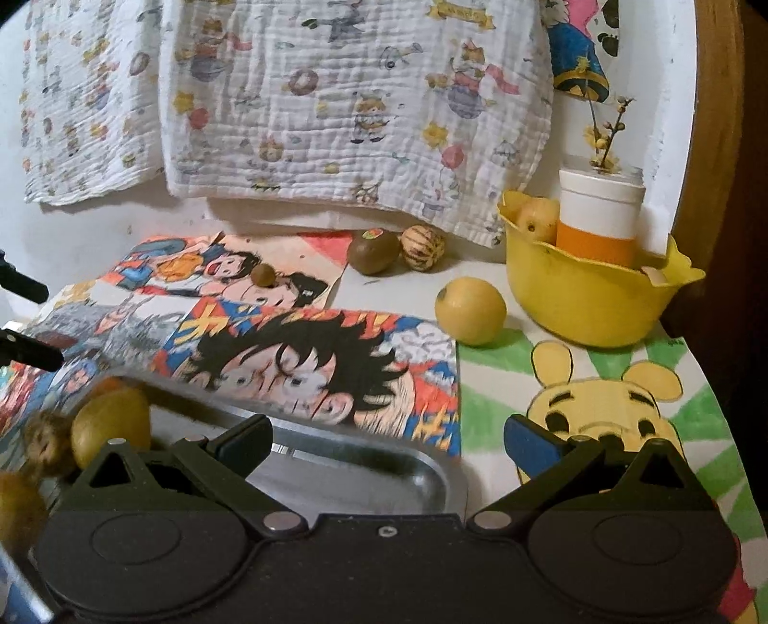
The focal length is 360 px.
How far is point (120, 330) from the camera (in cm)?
30.6
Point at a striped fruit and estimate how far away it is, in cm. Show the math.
Position in the image: (422, 243)
Edges: (405, 230), (437, 262)
Size in pixels = sqrt((437 - 405)^2 + (262 - 230)^2) = 45 px
Actual size ≈ 5.3 cm
Distance from the camera = focal length * actual size / size in pixels = 360 * 5.3 / 45 = 42.4 cm
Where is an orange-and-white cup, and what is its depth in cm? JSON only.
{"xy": [598, 204], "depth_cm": 24.7}
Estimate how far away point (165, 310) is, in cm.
33.9
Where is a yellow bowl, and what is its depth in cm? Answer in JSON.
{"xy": [588, 302], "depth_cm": 25.6}
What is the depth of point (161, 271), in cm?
41.4
